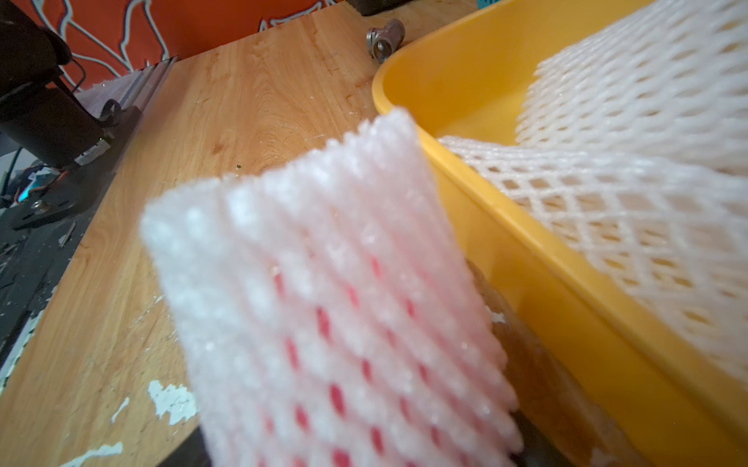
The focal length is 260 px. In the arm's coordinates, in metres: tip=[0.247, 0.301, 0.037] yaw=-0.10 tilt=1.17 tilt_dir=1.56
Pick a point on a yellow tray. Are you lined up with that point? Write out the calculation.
Yellow tray: at (458, 76)
Where the gripper would land if lowered vertically: (377, 390)
Offset right in the picture ≈ 0.063 m
Offset up in the picture ≈ 0.161 m
Picture right, in the arm's axes = (cos(yaw), sin(yaw)) = (cos(-0.10), sin(-0.10)) = (0.995, -0.100)
Picture up, in the arm's axes = (-sin(yaw), cos(yaw)) = (0.100, 0.995)
Move = offset right × picture right + offset up × picture up = 0.063 × (0.995, -0.100) + 0.161 × (0.100, 0.995) = (0.079, 0.154) m
Goal = tip + move = (0.247, 0.301) + (0.079, 0.154) = (0.326, 0.455) m
Distance to move = √(0.079² + 0.154²) = 0.173 m
Lined up (within 0.02 m)? 0.173 ≥ 0.02, so no
